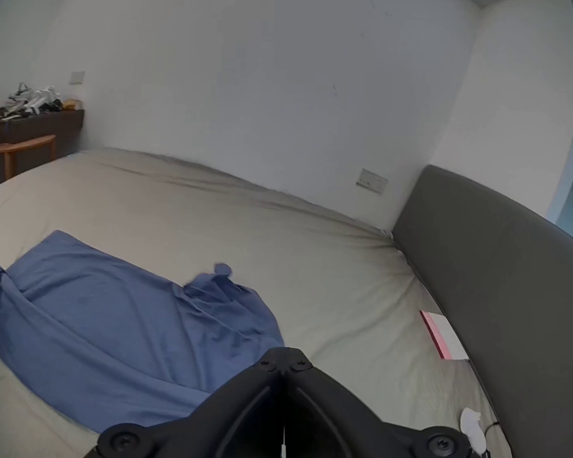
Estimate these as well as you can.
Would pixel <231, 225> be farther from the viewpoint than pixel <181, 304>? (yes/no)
yes
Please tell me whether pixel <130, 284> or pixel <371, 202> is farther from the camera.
pixel <371, 202>
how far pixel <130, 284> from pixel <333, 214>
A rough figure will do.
42 in
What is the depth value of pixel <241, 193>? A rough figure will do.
43 in
